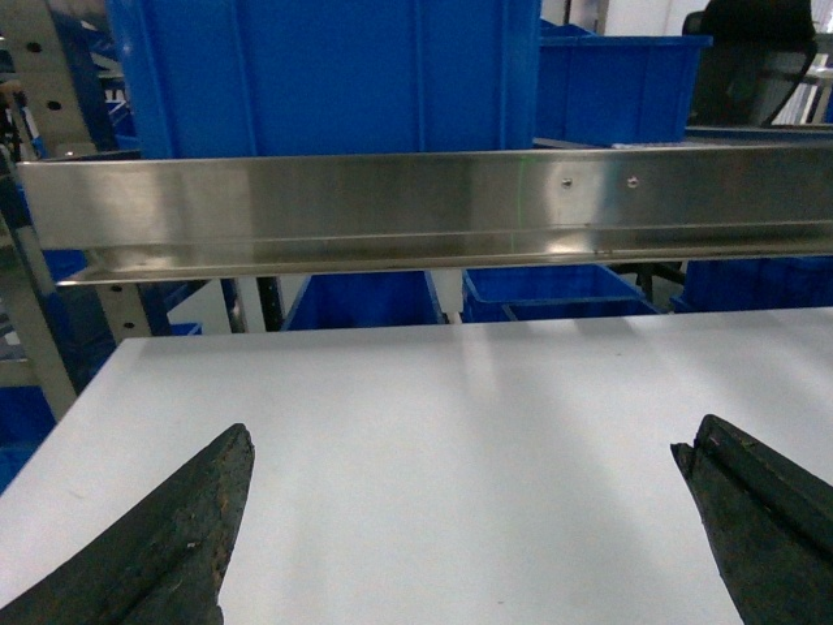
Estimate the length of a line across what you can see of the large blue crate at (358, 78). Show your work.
Real size ≈ 31.7 cm
Edge pixels: (126, 78), (535, 78)
Size in the image = 535 - 126 = 409 px
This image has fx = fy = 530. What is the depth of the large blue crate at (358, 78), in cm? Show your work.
Depth = focal length × real size / size in the image = 530 × 31.7 / 409 = 41.1 cm
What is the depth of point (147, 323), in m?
0.586
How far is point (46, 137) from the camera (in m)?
0.507
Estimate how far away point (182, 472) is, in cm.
8.3
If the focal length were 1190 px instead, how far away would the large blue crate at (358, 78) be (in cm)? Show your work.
Depth = focal length × real size / size in the image = 1190 × 31.7 / 409 = 92.2 cm
